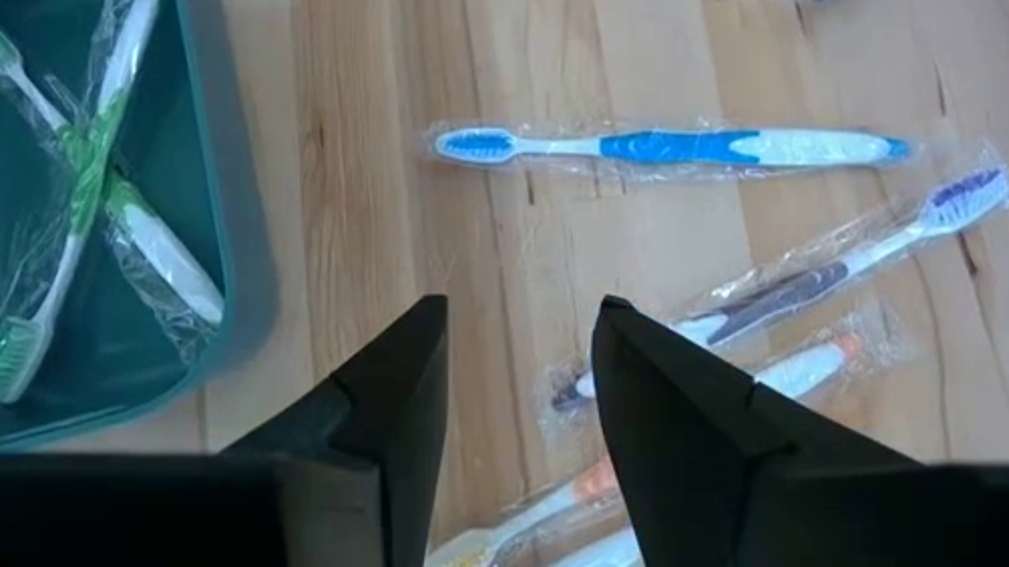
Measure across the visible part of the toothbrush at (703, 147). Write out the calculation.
Actual size ≈ 18.6 cm
Endpoints: (435, 146), (911, 149)
Size in pixels = √((911 - 435)² + (149 - 146)²) = 476 px
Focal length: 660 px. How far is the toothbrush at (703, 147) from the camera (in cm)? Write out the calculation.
Distance from the camera = focal length · actual size / size in pixels = 660 · 18.6 / 476 = 25.8 cm
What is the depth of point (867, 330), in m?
0.243
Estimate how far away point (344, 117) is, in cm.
27.4
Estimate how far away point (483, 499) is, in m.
0.241
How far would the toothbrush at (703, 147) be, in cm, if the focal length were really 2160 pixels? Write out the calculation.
Distance from the camera = focal length · actual size / size in pixels = 2160 · 18.6 / 476 = 84.4 cm
